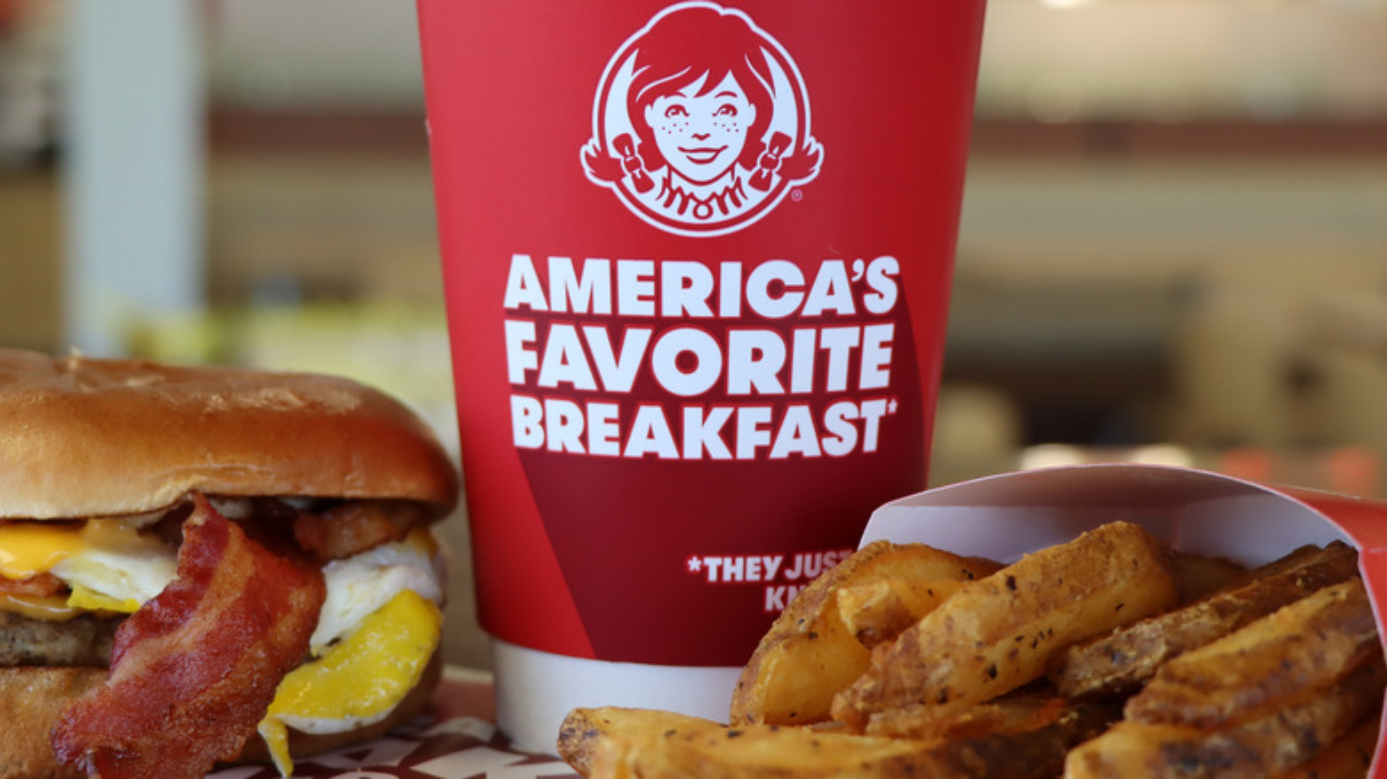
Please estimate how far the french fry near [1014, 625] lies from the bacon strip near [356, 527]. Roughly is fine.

I get 12 cm.

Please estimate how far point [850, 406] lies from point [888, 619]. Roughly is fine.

I get 6 cm.

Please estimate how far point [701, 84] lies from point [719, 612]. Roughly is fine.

I get 8 cm.

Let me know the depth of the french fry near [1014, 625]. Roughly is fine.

I'd estimate 28 cm.

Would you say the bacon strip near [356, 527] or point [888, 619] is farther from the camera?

The bacon strip near [356, 527] lies farther out.

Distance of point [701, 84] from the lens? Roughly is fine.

I'd estimate 31 cm.

